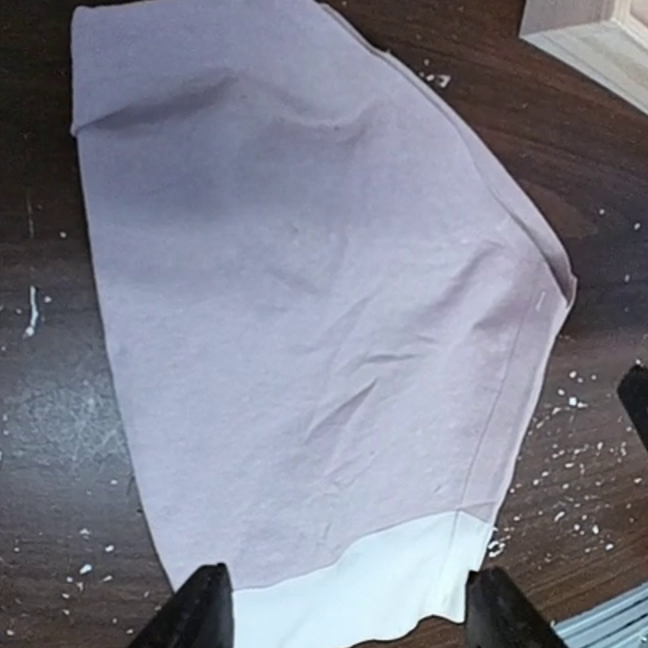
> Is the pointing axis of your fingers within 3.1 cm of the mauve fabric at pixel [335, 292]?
Yes
